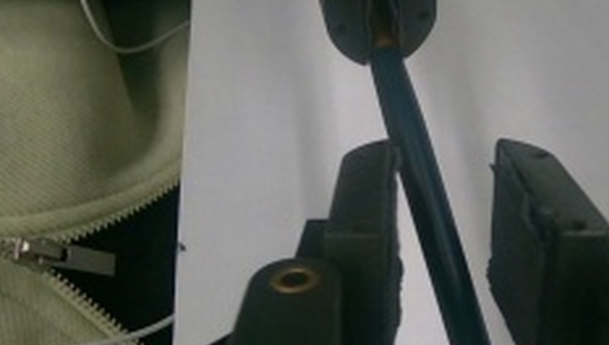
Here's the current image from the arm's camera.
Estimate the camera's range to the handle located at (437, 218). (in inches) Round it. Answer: 4
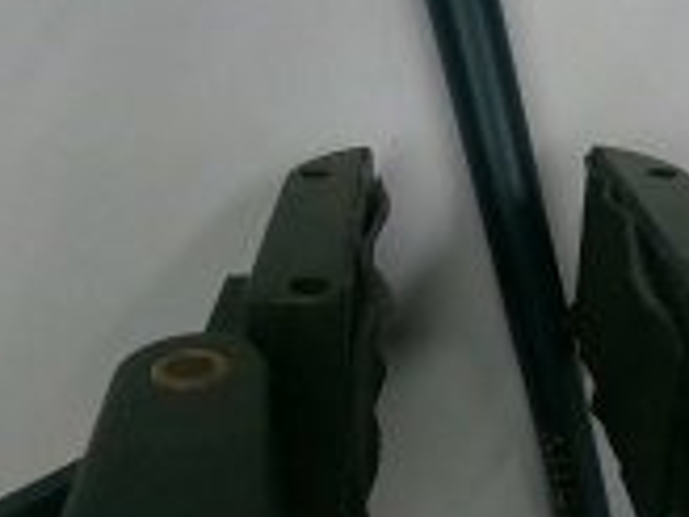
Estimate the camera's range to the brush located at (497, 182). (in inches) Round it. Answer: 4
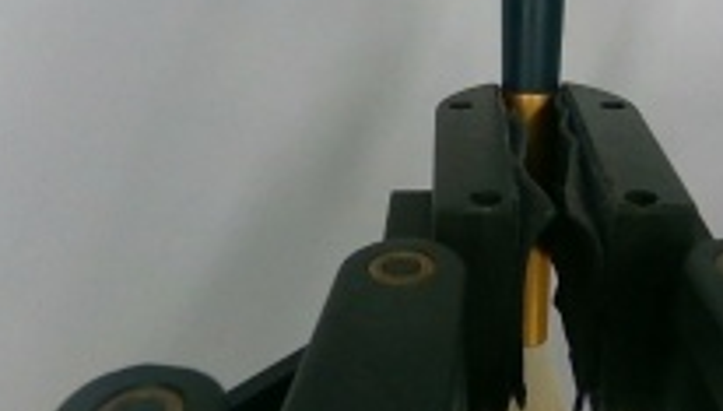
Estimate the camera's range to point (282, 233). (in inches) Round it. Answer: 6
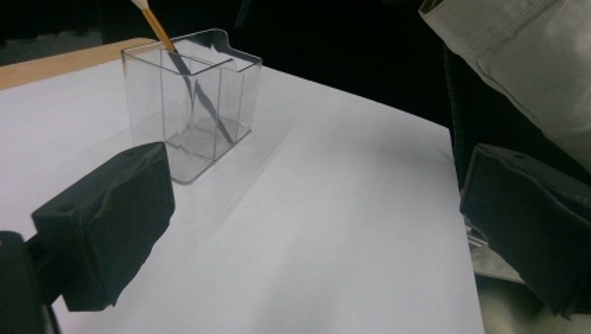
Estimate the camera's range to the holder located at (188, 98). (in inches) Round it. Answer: 9
